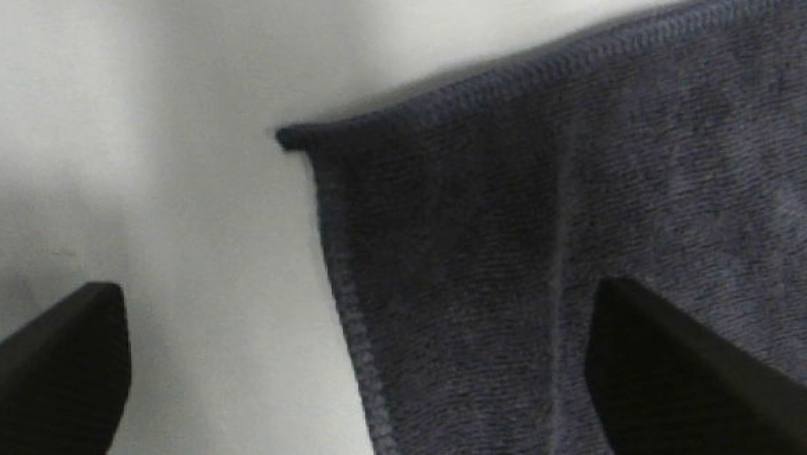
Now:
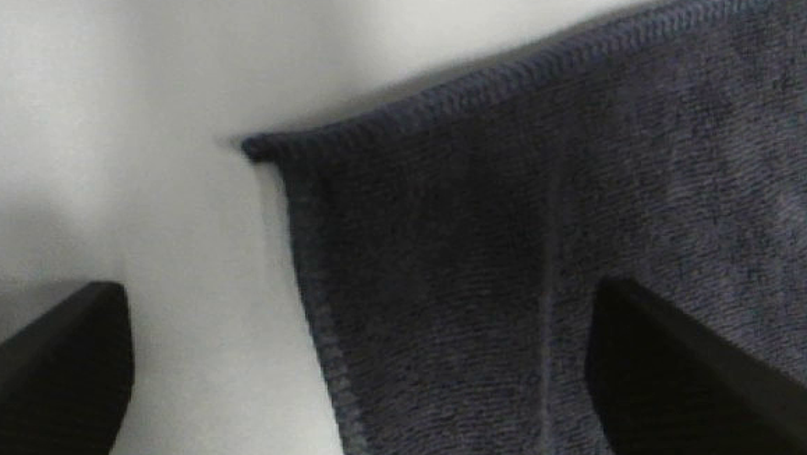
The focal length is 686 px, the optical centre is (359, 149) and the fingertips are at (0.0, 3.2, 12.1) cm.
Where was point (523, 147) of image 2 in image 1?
[534, 140]
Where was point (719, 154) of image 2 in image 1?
[719, 151]
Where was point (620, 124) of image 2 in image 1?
[625, 122]
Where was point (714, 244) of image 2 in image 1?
[716, 236]
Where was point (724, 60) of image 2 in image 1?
[722, 64]
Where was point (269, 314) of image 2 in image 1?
[298, 291]
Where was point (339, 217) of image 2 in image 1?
[364, 201]
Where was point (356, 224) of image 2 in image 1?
[379, 208]
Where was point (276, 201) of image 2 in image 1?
[306, 186]
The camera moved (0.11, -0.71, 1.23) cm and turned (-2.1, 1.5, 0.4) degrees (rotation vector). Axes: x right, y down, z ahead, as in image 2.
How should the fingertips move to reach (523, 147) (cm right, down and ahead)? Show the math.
Match in image 1: (534, 140)
Lens distortion: small
Corrected for the turn = (534, 140) rotated by (2.1, -1.5, -0.4) degrees = (515, 114)
Parallax in y = 114 - 147 = -33 px
Pixels from centre = 114 - 149 = -35 px
Depth = (focal length * move down - pixels from centre * move ahead) / parallax = (686 * (-0.71) - (-35) * 1.23) / (-33) = (-487.06 - (-43.05)) / (-33) = -444.01 / (-33) = 13.5 cm
Right of the camera = (x - centre x) * depth / focal length = (523 - 359) * 13.5 / 686 = 3.2 cm
Down from the camera = (y - centre y) * depth / focal length = (147 - 149) * 13.5 / 686 = 0.0 cm
From the fingertips = (right, down, depth) - fingertips = (3.2, 0.0, 13.5) - (0.0, 3.2, 12.1) = (3.2, -3.2, 1.4) cm
Is that point where the fingertips would close? no
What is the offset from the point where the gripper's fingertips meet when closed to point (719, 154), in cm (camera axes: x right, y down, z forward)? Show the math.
Match in image 1: (719, 151)
Lens distortion: small
Corrected for the turn = (719, 151) rotated by (2.1, -1.5, -0.4) degrees = (697, 124)
Parallax in y = 124 - 154 = -30 px
Pixels from centre = 124 - 149 = -25 px
Depth = (focal length * move down - pixels from centre * move ahead) / parallax = (686 * (-0.71) - (-25) * 1.23) / (-30) = (-487.06 - (-30.75)) / (-30) = -456.31 / (-30) = 15.2 cm
Right of the camera = (x - centre x) * depth / focal length = (719 - 359) * 15.2 / 686 = 8.0 cm
Down from the camera = (y - centre y) * depth / focal length = (154 - 149) * 15.2 / 686 = 0.1 cm
From the fingertips = (right, down, depth) - fingertips = (8.0, 0.1, 15.2) - (0.0, 3.2, 12.1) = (8.0, -3.1, 3.1) cm
Is that point where the fingertips would close? no
